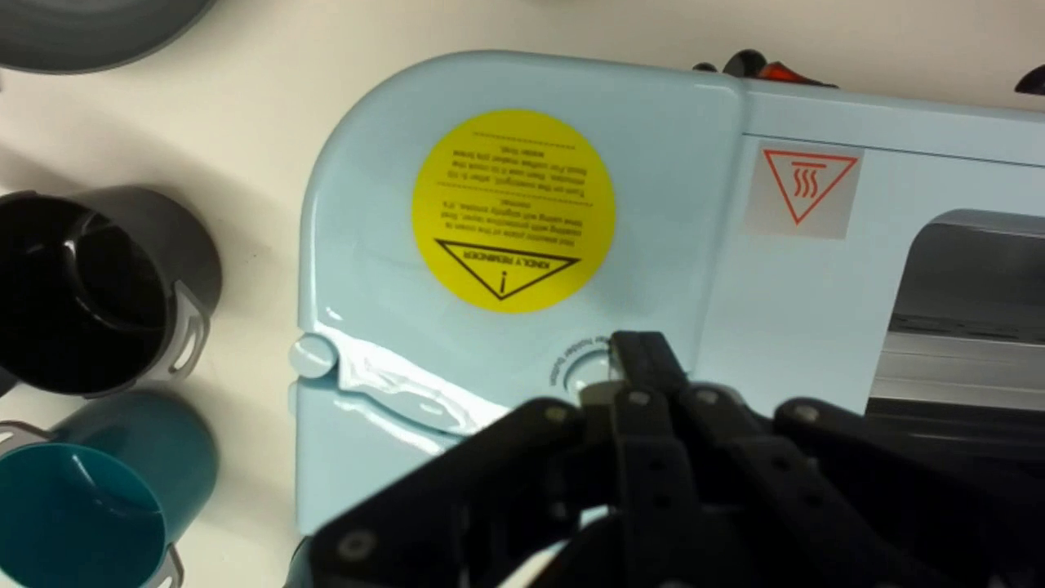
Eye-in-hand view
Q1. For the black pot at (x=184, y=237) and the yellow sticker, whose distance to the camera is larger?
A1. The black pot

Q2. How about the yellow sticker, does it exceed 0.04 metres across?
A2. Yes

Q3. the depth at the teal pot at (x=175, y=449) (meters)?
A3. About 0.41 metres

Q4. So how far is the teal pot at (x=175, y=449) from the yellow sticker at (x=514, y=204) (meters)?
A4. About 0.34 metres

